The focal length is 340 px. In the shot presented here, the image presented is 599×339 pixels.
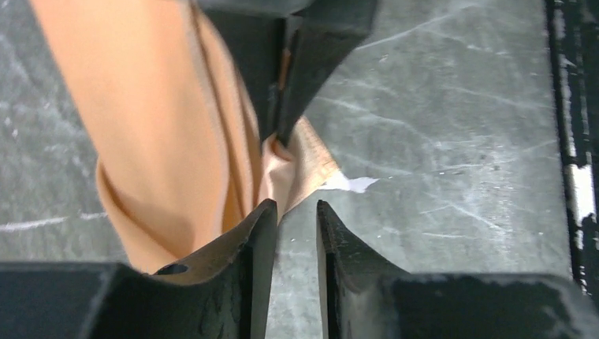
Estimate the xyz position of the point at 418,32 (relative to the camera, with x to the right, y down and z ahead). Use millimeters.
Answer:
(69, -79, 194)

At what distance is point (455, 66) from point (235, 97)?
13.2 cm

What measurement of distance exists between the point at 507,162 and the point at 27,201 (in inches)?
13.15

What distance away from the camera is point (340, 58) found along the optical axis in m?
0.123

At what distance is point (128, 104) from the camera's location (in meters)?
0.226

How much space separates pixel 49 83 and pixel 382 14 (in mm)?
237

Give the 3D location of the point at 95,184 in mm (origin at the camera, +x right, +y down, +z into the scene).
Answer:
(-147, 11, 248)

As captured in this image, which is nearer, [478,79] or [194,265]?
[194,265]

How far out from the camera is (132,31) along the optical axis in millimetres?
222

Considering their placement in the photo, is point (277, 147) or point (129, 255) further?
point (129, 255)

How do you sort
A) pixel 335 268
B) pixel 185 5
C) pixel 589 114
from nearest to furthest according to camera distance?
1. pixel 335 268
2. pixel 589 114
3. pixel 185 5

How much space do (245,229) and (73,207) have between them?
212 millimetres

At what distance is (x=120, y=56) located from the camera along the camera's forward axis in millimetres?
225

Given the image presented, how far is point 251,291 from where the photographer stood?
8.2 cm

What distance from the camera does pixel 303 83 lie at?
0.143m

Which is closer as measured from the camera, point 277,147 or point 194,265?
point 194,265

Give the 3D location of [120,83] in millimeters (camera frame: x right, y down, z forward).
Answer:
(-118, -57, 226)

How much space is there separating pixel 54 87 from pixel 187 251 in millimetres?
155

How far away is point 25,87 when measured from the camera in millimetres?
253

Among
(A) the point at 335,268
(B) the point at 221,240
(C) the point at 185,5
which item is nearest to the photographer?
(A) the point at 335,268

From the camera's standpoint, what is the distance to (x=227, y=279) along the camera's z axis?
66mm

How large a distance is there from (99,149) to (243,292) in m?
0.209

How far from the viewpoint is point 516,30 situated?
0.183 m
